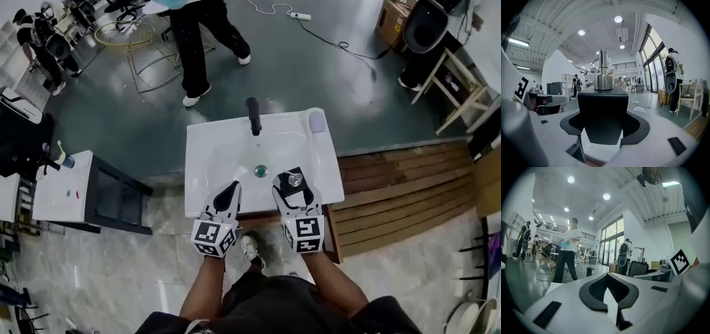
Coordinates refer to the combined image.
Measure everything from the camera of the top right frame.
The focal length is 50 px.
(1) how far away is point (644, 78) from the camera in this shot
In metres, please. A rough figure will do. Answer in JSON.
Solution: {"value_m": 4.0}
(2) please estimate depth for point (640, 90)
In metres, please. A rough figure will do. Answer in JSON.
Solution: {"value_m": 3.8}
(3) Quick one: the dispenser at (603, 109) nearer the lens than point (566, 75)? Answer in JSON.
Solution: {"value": true}
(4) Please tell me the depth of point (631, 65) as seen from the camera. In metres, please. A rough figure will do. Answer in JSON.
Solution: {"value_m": 5.4}
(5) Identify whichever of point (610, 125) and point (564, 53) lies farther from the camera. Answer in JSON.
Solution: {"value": "point (564, 53)"}
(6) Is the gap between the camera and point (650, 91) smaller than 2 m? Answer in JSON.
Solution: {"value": false}
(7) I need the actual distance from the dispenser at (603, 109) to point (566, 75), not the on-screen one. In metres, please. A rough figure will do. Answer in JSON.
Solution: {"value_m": 4.4}
